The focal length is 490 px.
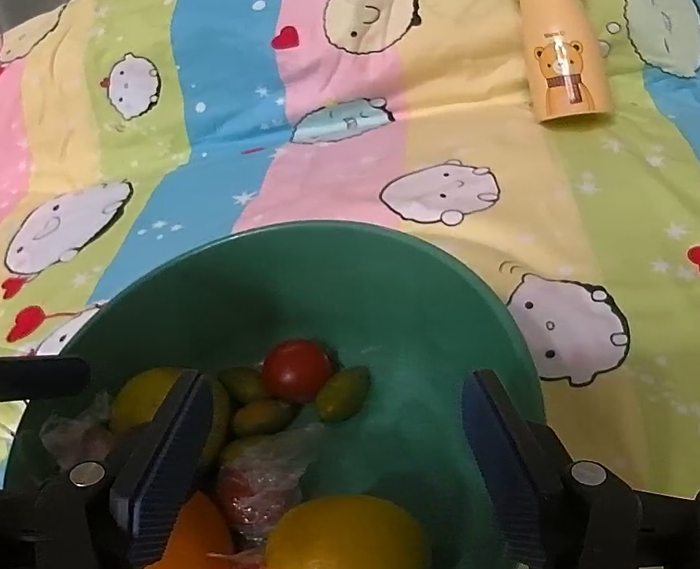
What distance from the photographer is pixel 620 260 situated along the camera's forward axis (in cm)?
25.5

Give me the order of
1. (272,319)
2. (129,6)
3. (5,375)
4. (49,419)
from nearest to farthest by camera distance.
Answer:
(5,375), (49,419), (272,319), (129,6)

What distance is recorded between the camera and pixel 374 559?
0.137m

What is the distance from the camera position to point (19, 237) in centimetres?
45.2

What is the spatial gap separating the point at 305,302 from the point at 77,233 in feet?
1.029

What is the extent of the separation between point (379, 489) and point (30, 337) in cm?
30.1

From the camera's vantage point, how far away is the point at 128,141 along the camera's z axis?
1.664ft

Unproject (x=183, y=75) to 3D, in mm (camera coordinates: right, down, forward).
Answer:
(-178, -222, 462)

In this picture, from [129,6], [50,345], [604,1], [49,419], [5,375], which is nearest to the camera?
[5,375]

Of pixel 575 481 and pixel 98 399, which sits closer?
pixel 575 481

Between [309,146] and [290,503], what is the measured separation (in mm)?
336

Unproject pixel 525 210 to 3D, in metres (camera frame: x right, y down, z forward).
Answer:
(0.116, -0.047, 0.302)

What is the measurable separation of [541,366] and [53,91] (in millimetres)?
599

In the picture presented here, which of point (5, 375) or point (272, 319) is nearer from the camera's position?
point (5, 375)

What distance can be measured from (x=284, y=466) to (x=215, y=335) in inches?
3.54

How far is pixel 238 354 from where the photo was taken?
252 millimetres

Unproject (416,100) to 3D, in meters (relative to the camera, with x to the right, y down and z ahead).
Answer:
(0.066, -0.178, 0.445)

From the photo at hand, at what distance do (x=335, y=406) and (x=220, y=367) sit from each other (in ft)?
0.225

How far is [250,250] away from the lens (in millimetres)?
227

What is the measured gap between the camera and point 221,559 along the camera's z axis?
0.532 ft

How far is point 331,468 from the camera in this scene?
21.3 centimetres

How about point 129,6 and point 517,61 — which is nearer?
point 517,61

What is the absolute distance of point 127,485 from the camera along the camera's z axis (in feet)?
0.240
